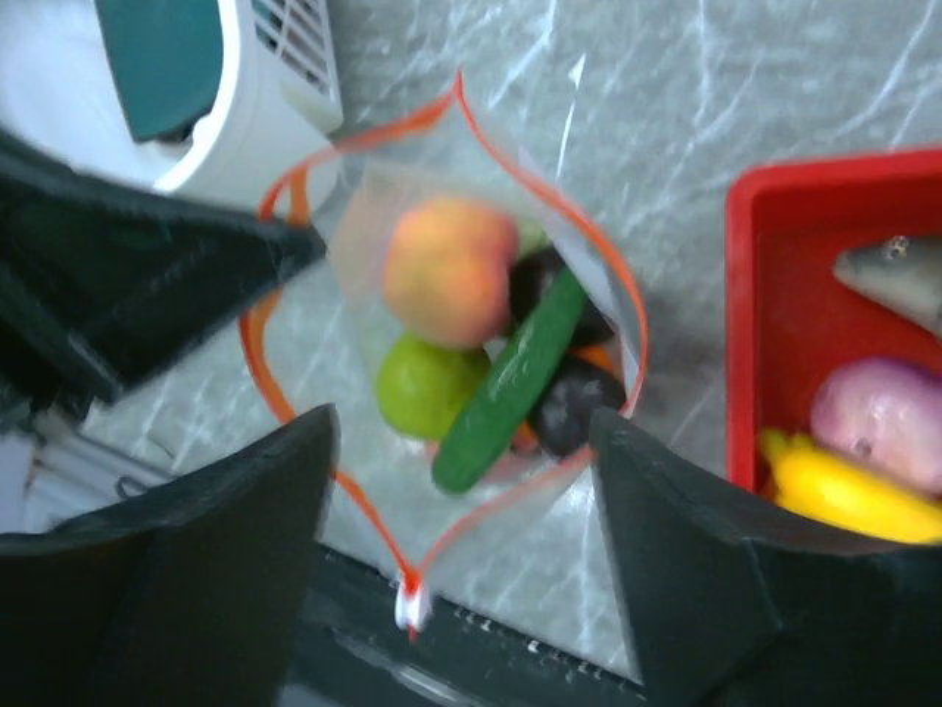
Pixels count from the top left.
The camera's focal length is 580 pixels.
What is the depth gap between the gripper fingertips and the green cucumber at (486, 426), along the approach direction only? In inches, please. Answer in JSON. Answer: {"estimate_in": 2.9}
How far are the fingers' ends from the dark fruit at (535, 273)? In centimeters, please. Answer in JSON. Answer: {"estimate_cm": 16.4}
